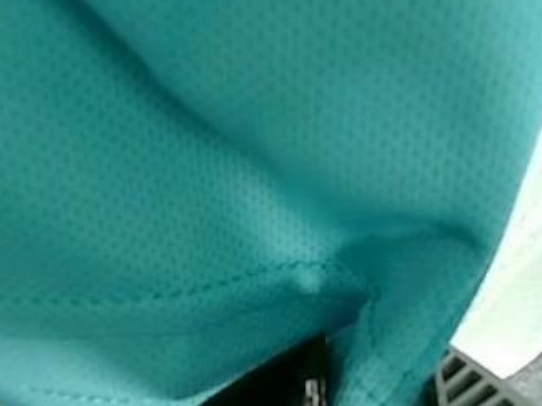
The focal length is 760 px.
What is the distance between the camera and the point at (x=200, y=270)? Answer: I'd say 120 mm.
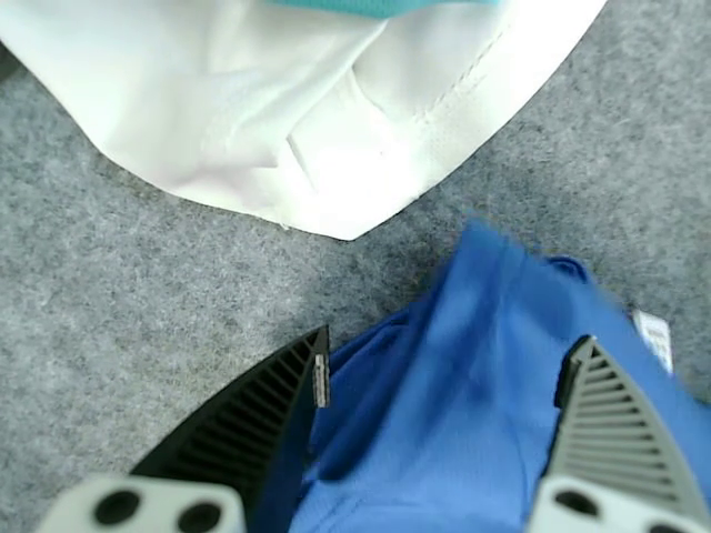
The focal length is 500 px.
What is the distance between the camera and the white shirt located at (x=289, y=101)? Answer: I'd say 102 mm.
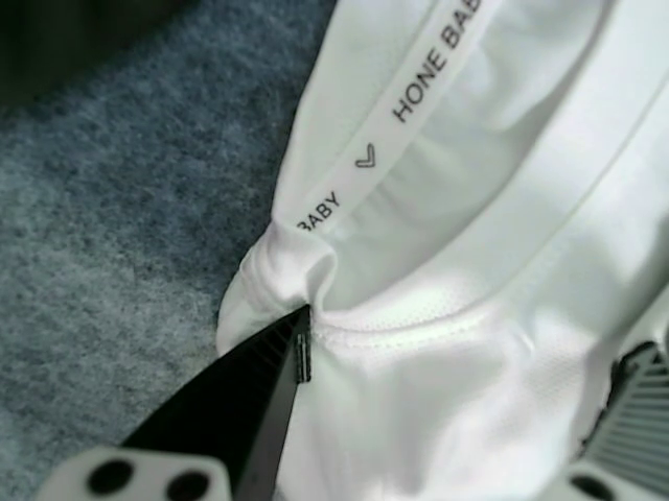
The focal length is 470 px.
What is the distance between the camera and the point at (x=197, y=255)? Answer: I'd say 104 mm.
